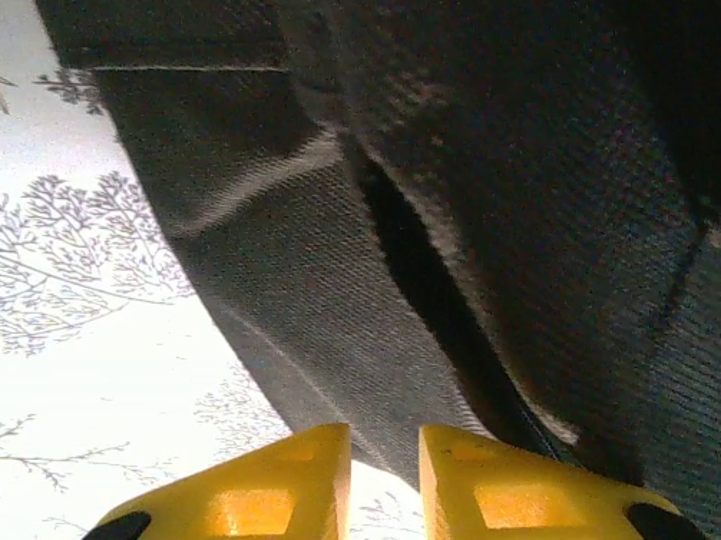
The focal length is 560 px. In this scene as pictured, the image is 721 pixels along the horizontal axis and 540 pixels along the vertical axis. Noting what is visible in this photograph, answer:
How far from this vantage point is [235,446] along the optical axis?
0.699 feet

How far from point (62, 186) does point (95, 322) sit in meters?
0.042

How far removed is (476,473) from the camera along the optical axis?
2.88 inches

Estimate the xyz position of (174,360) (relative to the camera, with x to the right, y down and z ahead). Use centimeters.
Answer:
(-6.1, 2.9, 18.6)

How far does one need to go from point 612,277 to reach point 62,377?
0.531 feet

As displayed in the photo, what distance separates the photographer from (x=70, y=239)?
158 millimetres

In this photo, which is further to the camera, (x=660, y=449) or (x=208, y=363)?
(x=208, y=363)

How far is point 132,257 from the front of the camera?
0.168 metres

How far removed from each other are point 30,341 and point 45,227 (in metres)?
0.034

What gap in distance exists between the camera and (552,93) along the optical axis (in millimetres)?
60

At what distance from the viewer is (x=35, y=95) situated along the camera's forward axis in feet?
0.463

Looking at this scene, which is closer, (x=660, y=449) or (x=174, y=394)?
(x=660, y=449)

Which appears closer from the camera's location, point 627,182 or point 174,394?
point 627,182

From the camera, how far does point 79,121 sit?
14.8cm

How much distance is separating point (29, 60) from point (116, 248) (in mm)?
54

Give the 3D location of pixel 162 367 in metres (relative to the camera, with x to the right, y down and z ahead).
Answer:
(-0.064, 0.032, 0.185)

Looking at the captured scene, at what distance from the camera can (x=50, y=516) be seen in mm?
185

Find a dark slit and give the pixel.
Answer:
(417, 278)
